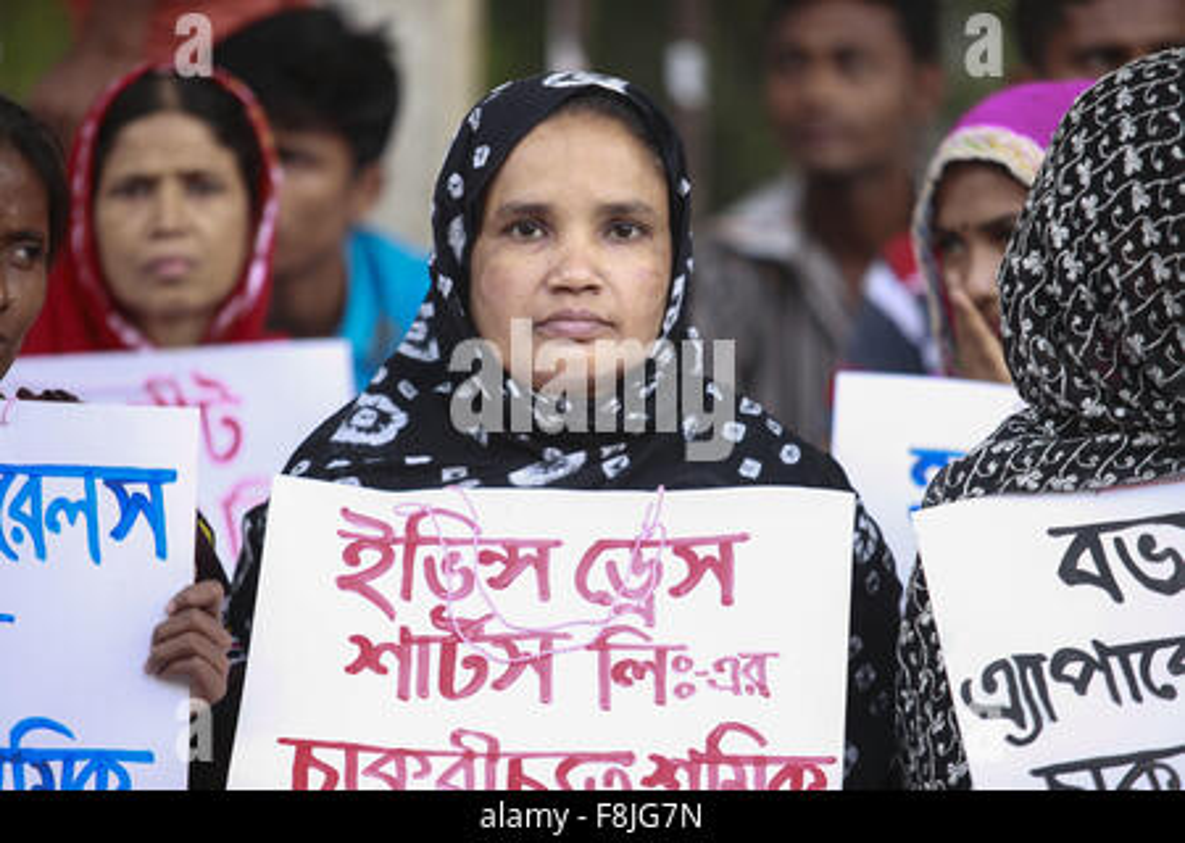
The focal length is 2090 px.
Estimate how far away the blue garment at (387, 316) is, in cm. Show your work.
Edges: (373, 228), (358, 389)
True size ~ 39.0 cm
Size in the image = sqrt((373 - 358)**2 + (389 - 228)**2) = 162 px
Depth = focal length * true size / size in the image = 2090 * 39.0 / 162 = 503.1 cm
